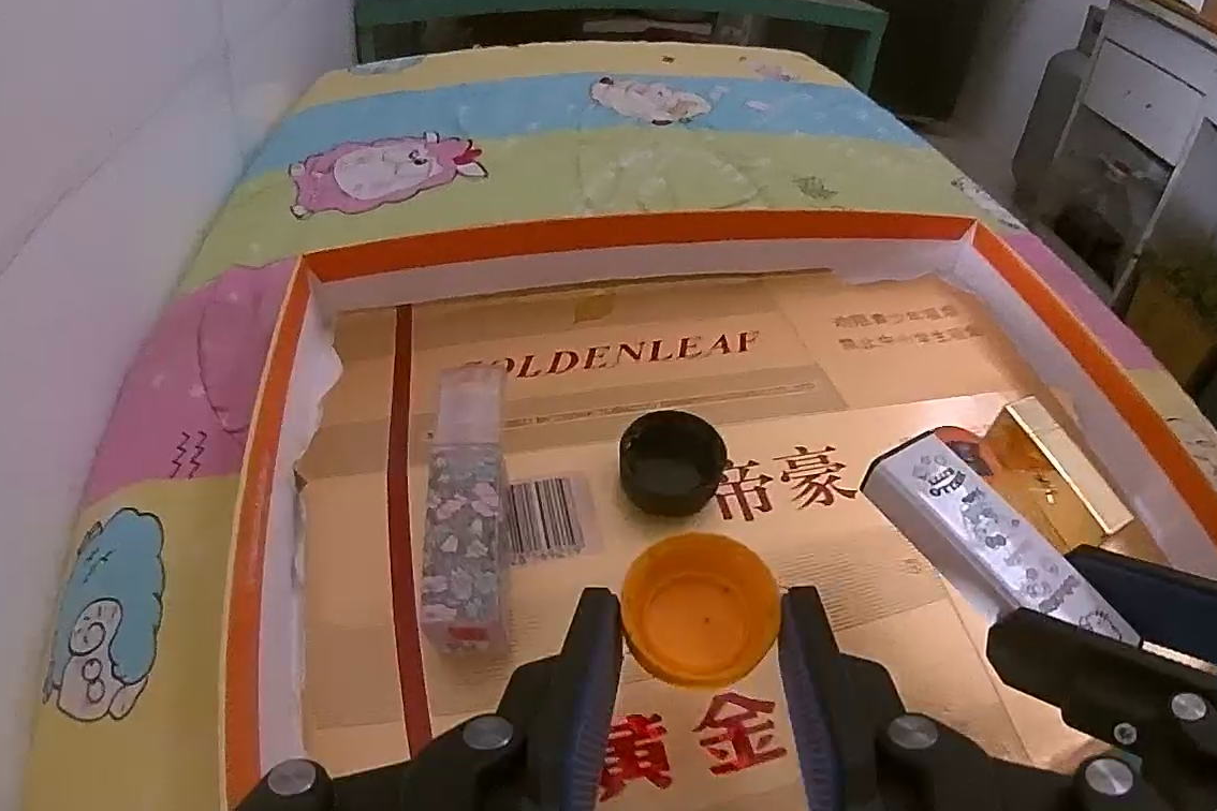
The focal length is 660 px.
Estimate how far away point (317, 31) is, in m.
0.498
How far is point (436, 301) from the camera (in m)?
0.239
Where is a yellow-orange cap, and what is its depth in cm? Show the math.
Pixel: (701, 604)
Edges: (700, 532), (700, 686)
Size in pixels = 686 - 532 = 154 px
True size ≈ 2.9 cm
Distance = focal length × true size / size in pixels = 660 × 2.9 / 154 = 12.4 cm
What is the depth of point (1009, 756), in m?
0.148
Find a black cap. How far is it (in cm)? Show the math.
Pixel: (671, 454)
Edges: (619, 463), (727, 463)
Size in pixels = 727 - 619 = 108 px
True size ≈ 3.0 cm
Distance = focal length × true size / size in pixels = 660 × 3.0 / 108 = 18.3 cm
